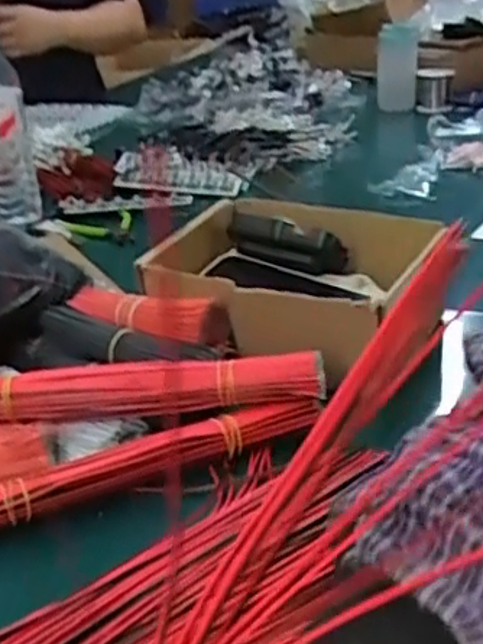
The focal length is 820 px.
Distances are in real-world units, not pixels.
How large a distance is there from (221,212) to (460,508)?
0.537m

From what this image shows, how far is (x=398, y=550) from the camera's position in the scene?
0.848 feet

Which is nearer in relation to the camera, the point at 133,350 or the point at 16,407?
the point at 16,407

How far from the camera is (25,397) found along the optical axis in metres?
0.581

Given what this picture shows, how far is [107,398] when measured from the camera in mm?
581

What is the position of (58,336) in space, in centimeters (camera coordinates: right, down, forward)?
(-14.4, 1.3, 66.8)

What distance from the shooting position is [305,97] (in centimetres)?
163.3

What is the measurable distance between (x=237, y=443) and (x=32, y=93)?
4.186 feet

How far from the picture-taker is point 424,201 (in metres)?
1.116

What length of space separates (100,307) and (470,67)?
3.811ft

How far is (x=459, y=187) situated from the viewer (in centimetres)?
116.4

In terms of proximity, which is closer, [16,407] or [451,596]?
[451,596]

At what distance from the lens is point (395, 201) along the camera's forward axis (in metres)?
1.119

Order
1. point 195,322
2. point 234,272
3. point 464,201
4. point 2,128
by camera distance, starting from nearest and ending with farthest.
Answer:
point 195,322 → point 234,272 → point 2,128 → point 464,201

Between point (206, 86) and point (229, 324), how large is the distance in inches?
42.83

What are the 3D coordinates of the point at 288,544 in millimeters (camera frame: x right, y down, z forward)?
(15, 71, 257)

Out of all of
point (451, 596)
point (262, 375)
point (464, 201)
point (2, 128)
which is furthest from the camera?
point (464, 201)

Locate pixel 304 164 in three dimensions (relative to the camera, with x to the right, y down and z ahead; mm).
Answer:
(97, -235, 1287)

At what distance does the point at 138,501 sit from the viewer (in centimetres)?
57.8

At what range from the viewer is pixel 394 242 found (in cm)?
72.9

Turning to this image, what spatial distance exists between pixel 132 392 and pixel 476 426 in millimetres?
339

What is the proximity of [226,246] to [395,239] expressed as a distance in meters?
0.152

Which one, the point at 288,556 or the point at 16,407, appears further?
the point at 16,407
